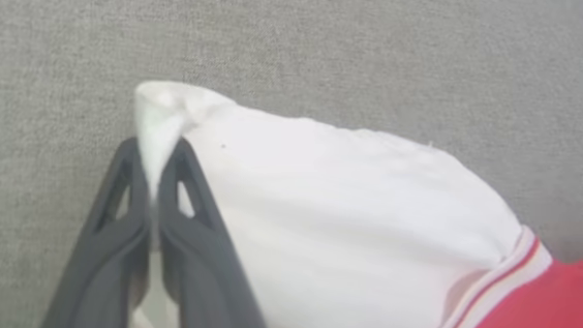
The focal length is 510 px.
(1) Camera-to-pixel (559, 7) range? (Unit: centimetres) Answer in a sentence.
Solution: Along the camera's viewing axis, pixel (559, 7) is 40.0 centimetres out.
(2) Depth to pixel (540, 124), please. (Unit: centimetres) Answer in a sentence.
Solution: The distance between the lens and pixel (540, 124) is 32.4 centimetres.
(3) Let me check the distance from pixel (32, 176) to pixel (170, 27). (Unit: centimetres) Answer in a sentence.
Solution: The direct distance between pixel (32, 176) and pixel (170, 27) works out to 9.9 centimetres.
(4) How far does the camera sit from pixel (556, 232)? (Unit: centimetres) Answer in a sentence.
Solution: The range from the camera to pixel (556, 232) is 29.4 centimetres.
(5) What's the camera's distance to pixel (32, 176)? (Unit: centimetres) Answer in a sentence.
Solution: Looking through the camera, pixel (32, 176) is about 17.8 centimetres away.
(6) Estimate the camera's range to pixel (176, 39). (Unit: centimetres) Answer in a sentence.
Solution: Along the camera's viewing axis, pixel (176, 39) is 23.3 centimetres out.
